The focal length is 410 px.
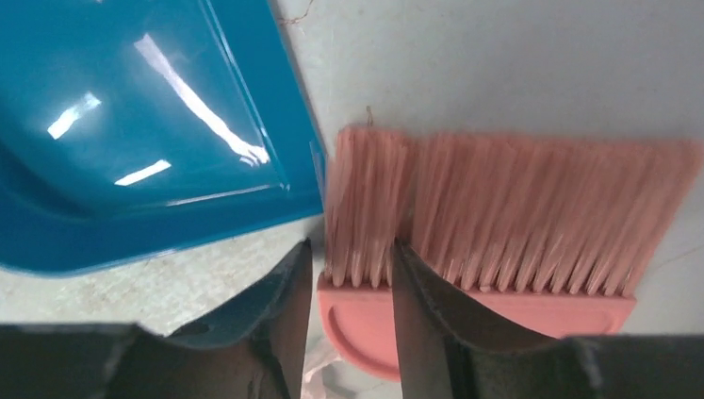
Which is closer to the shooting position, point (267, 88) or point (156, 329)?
point (267, 88)

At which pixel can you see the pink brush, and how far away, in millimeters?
(518, 202), 135 millimeters

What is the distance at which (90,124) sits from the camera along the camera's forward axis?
4.90 inches

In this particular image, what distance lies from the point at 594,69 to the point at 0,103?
174 mm

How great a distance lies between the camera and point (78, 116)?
0.123 metres

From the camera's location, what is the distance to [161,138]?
0.127 meters

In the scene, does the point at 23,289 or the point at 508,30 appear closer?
the point at 508,30

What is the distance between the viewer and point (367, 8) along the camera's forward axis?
0.349 feet

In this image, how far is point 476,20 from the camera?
10.7 centimetres

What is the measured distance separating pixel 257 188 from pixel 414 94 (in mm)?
59

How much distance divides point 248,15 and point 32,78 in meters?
0.067

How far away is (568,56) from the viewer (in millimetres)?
112

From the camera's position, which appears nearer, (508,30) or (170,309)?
(508,30)

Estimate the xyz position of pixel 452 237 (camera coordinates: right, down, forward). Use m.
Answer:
(0.036, 0.013, 0.144)

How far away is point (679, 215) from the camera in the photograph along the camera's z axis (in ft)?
0.462

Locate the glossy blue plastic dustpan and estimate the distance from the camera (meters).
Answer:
[141,98], 0.120 meters

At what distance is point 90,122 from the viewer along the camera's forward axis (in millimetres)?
124

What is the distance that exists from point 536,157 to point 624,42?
3.8 centimetres

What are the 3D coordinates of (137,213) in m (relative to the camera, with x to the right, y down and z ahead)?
(-0.074, 0.005, 0.140)
